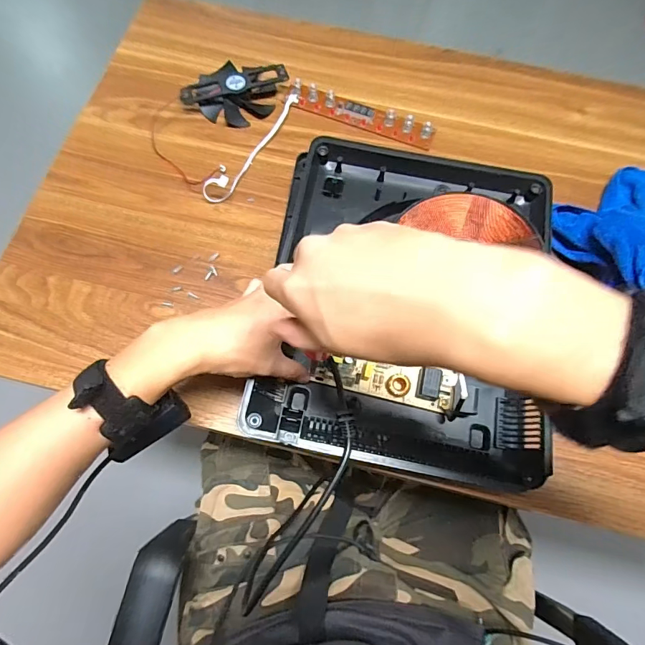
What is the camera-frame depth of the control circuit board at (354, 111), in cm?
55.0
